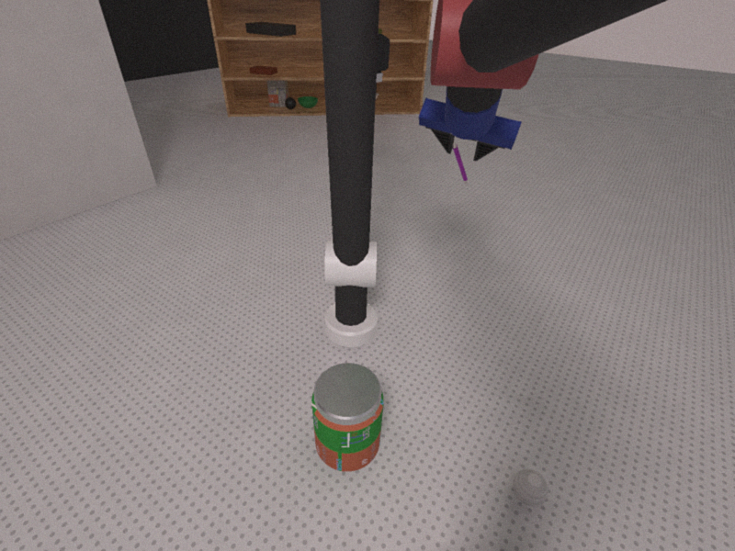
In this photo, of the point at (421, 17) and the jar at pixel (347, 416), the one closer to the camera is the jar at pixel (347, 416).
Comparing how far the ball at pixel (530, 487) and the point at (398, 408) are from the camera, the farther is the point at (398, 408).
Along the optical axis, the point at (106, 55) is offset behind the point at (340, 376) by 457 millimetres.
